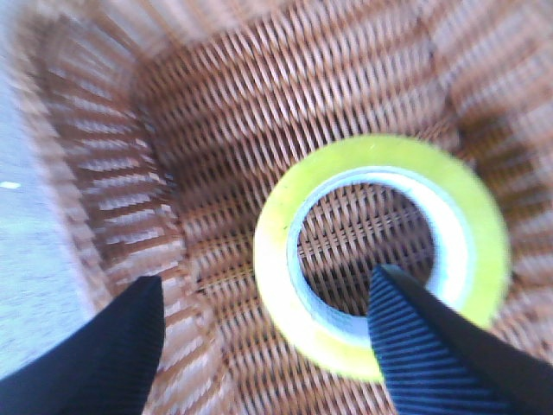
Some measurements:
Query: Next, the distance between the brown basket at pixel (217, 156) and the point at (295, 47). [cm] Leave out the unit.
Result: 8.0
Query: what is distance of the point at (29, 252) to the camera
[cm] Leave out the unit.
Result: 28.0
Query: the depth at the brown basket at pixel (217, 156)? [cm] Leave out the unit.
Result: 25.5
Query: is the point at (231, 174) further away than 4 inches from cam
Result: yes
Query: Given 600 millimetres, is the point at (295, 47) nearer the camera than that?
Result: yes
